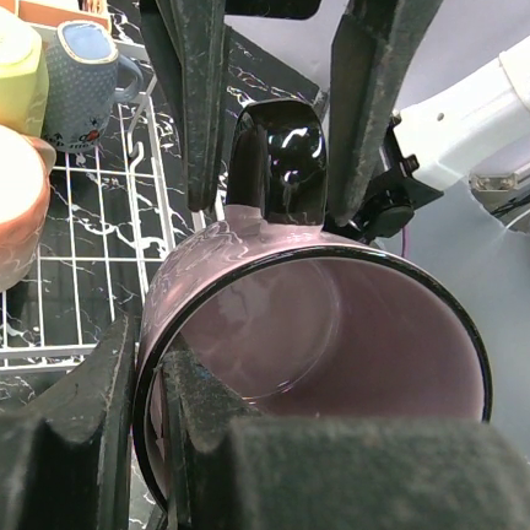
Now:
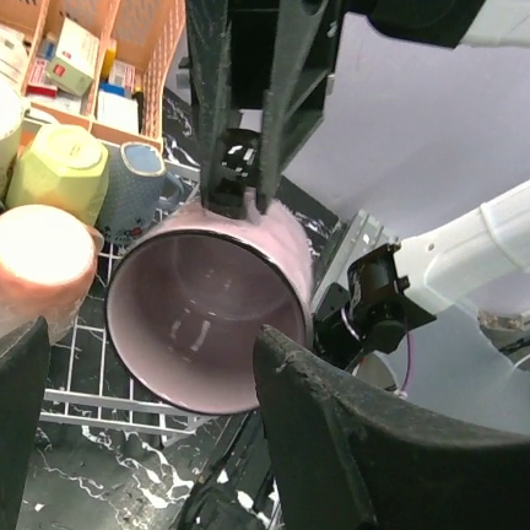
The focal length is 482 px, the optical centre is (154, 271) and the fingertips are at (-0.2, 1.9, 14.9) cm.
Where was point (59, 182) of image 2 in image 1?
out of view
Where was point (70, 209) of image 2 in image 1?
[5, 119]
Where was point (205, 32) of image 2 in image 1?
out of view
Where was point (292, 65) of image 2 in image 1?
out of view
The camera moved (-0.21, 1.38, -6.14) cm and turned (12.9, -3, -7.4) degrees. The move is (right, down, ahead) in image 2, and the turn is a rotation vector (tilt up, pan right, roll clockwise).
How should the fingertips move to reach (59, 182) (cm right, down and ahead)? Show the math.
Match in image 1: out of view, so can't triangulate
Depth by eye ≈ 36.8 cm
Right of the camera = (x - centre x) × depth / focal length = (59 - 154) × 36.8 / 482 = -7.3 cm
Down from the camera = (y - centre y) × depth / focal length = (182 - 271) × 36.8 / 482 = -6.8 cm
From the fingertips = (right, down, depth) - fingertips = (-7.3, -6.8, 36.8) - (-0.2, 1.9, 14.9) = (-7.1, -8.7, 21.9) cm
Between the fingers? no
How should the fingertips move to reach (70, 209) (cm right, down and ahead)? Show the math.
Match in image 1: (5, 119)
Lens distortion: small
Corrected for the turn = (5, 119) rotated by (-12.9, 3, 7.4) degrees = (51, 218)
Shift in x = 51 - 70 = -19 px
Pixels from centre = 51 - 154 = -103 px
Depth = (focal length × move right - pixels from centre × move ahead) / shift = (482 × (-0.21) - (-103) × (-6.14)) / (-19) = (-101.22 - 632.42) / (-19) = -733.64 / (-19) = 38.6 cm
Right of the camera = (x - centre x) × depth / focal length = (70 - 154) × 38.6 / 482 = -6.7 cm
Down from the camera = (y - centre y) × depth / focal length = (209 - 271) × 38.6 / 482 = -5.0 cm
From the fingertips = (right, down, depth) - fingertips = (-6.7, -5.0, 38.6) - (-0.2, 1.9, 14.9) = (-6.5, -6.9, 23.7) cm
Between the fingers? no
